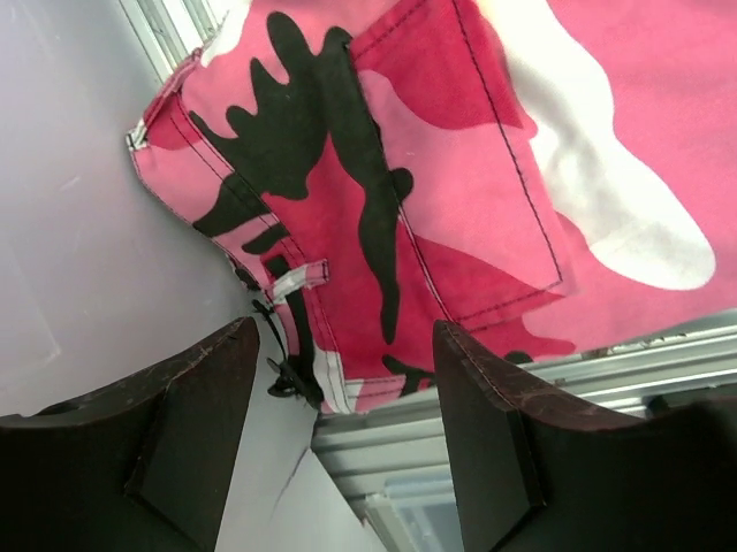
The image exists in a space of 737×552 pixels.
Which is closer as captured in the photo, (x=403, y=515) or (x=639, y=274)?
(x=639, y=274)

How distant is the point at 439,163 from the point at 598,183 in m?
0.06

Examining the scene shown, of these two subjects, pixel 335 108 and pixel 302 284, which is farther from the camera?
pixel 302 284

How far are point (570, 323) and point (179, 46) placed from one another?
22.9cm

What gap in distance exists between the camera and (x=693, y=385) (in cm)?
27.2

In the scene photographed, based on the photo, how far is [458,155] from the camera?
176 mm

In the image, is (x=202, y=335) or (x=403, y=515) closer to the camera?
(x=202, y=335)

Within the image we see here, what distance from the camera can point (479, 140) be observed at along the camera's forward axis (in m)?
0.17

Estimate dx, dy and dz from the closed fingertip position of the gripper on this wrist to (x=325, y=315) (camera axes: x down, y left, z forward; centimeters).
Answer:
(0.2, 1.2, 8.5)

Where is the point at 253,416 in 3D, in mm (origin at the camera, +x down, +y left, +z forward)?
(78, 61, 258)

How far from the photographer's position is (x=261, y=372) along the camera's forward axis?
0.907ft

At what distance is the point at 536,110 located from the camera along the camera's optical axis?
6.62 inches

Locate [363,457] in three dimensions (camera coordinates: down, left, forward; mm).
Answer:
(133, -3, 339)

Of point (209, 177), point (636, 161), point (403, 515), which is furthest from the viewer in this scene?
point (403, 515)

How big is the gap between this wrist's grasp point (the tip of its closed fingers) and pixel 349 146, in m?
0.08

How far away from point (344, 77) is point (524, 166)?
0.08 metres

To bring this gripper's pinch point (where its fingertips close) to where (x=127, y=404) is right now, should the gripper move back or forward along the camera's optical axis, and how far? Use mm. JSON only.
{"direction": "back", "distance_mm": 71}

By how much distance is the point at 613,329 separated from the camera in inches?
7.96

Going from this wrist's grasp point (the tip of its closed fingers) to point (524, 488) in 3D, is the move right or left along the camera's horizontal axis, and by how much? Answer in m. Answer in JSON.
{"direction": "right", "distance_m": 0.029}

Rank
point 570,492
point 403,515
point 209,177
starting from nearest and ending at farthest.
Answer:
point 570,492 → point 209,177 → point 403,515

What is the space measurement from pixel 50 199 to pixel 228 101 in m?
0.08

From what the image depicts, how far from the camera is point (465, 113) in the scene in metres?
0.17

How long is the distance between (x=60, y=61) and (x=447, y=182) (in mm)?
170

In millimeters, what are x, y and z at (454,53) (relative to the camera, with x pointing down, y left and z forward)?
(-81, -34, 160)

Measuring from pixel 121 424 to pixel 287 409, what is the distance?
23.5cm

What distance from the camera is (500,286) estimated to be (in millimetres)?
193

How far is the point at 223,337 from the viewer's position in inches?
4.77
